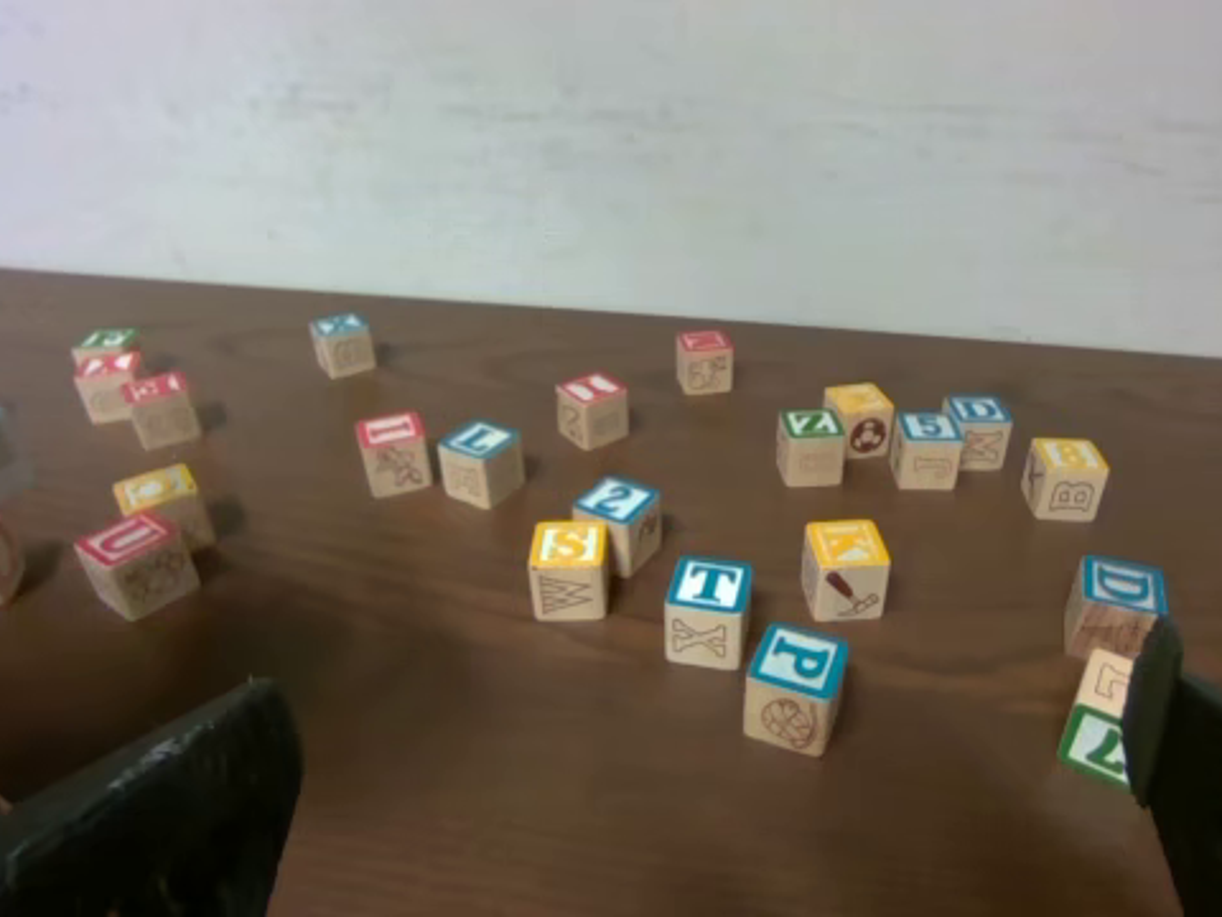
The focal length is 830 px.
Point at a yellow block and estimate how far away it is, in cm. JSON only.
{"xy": [849, 546], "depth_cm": 34.7}
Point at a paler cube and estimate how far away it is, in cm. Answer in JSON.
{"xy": [571, 543], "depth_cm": 34.5}
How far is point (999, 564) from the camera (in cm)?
38.9
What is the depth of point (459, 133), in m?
0.580
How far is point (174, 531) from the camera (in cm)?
34.6
